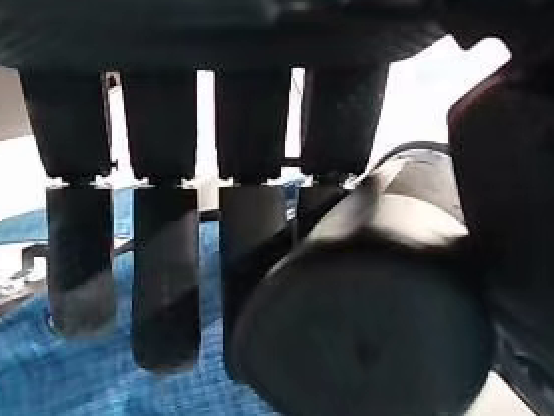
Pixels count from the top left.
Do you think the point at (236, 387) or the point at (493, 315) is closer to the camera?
The point at (493, 315) is closest.
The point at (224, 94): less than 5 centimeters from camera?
no
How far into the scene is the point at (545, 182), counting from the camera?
7.5 centimeters from the camera.
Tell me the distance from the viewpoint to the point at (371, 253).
About 8.2 centimeters.
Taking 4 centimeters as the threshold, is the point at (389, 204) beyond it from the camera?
yes
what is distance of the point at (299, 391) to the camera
It's about 8.7 centimeters away.
